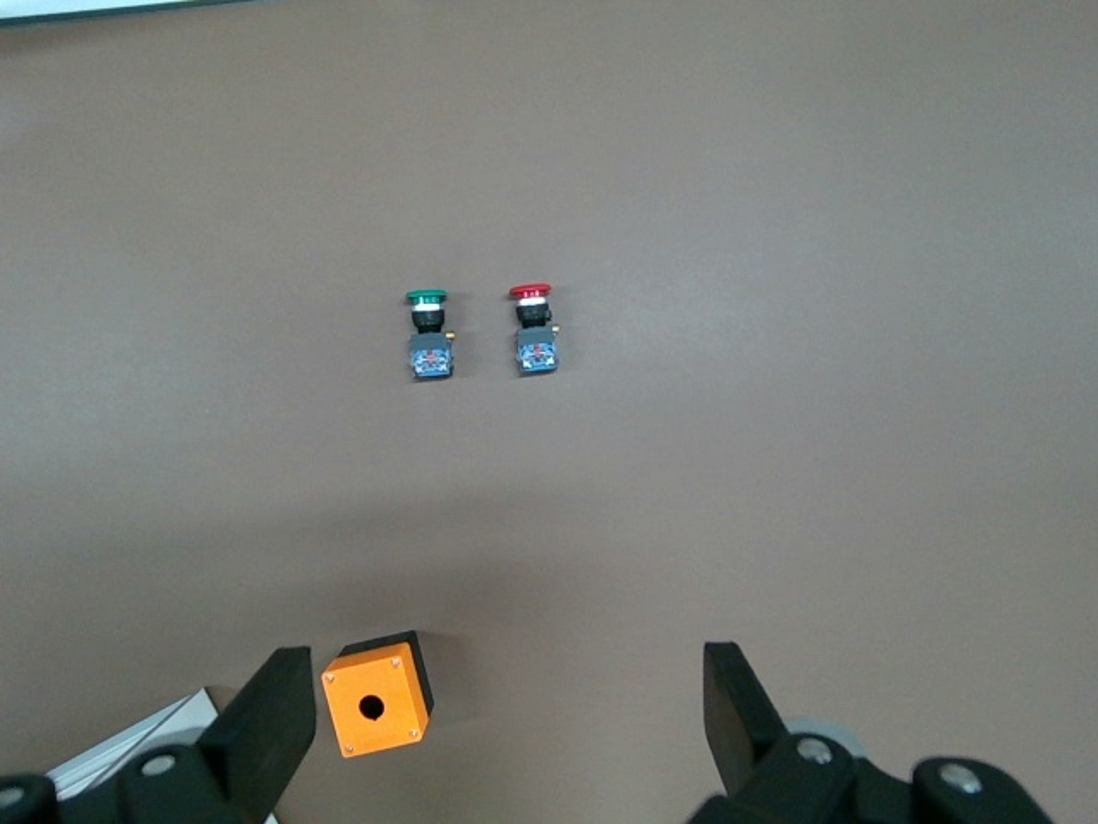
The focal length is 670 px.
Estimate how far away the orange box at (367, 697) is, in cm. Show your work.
True size ≈ 8.7 cm
Edges: (329, 707), (427, 682)
Apparent size = √((427 - 329)² + (707 - 682)²) = 101 px
Depth = focal length × true size / apparent size = 670 × 8.7 / 101 = 57.7 cm
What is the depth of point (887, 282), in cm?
61.7
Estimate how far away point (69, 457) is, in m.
0.631
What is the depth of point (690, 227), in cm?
61.6
